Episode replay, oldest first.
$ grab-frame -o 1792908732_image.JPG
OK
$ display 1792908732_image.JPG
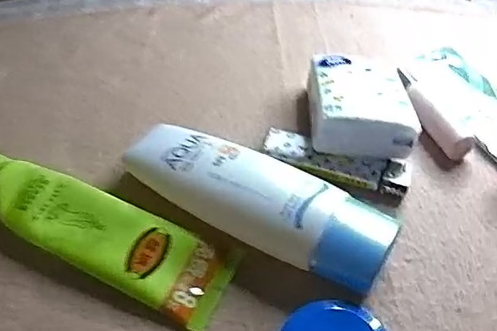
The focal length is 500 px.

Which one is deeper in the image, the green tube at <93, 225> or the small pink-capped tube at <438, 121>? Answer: The small pink-capped tube
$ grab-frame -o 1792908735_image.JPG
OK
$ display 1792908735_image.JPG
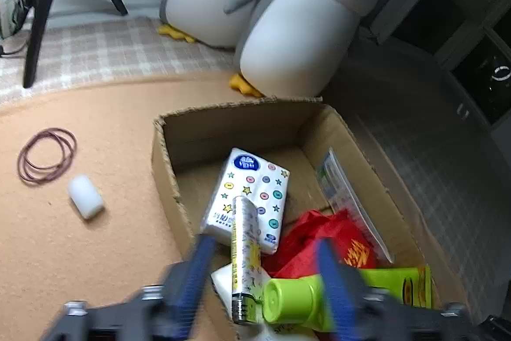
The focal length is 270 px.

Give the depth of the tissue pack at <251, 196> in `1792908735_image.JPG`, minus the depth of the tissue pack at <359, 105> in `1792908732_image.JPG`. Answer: -2.0 inches
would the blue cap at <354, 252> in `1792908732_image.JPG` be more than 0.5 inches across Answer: Yes
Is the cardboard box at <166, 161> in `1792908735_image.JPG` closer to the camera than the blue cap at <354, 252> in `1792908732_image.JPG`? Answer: Yes
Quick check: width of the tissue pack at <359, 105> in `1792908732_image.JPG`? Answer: Around 2.2 inches
